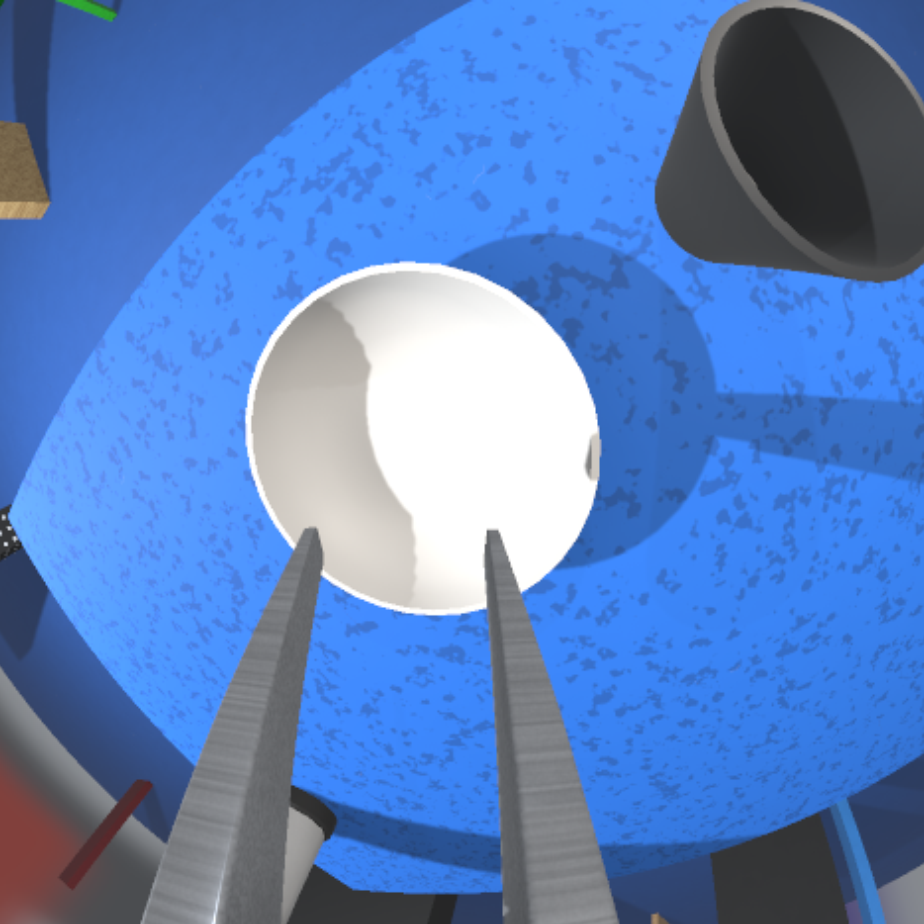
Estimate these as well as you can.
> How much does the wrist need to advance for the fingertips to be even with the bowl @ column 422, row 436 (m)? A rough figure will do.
0.07 metres
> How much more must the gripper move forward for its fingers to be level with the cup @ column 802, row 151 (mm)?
47 millimetres
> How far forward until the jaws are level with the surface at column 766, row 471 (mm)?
40 millimetres
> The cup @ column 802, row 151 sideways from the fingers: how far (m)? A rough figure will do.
0.13 metres right
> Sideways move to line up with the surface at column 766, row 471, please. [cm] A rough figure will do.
16 centimetres right
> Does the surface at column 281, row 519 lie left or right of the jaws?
left
